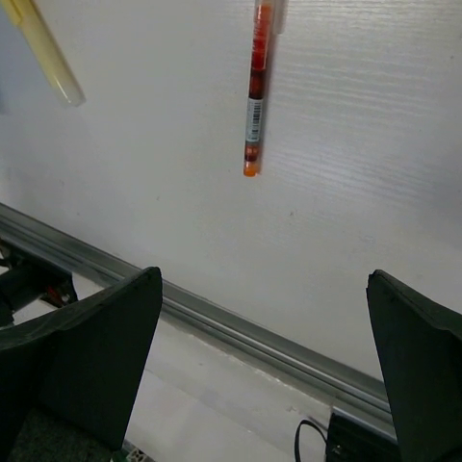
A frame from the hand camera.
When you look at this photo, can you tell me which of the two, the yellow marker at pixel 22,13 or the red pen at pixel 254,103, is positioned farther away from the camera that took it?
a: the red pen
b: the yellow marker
b
